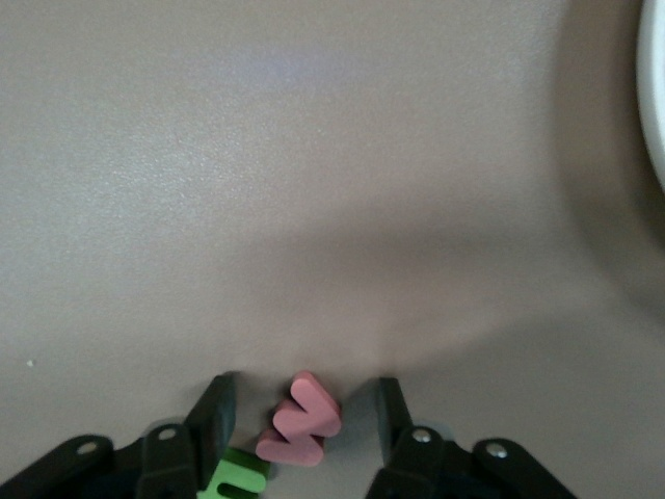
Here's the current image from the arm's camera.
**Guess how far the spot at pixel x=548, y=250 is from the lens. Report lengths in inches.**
~5.8 inches.

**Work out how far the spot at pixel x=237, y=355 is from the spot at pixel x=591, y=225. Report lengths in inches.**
~5.6 inches.

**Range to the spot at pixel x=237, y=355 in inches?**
~6.1 inches.

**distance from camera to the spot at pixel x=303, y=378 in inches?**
~5.9 inches.

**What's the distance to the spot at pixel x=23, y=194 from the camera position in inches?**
~5.8 inches.

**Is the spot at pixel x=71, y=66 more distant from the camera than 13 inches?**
No.

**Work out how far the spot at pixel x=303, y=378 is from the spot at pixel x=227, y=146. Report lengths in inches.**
~3.5 inches.

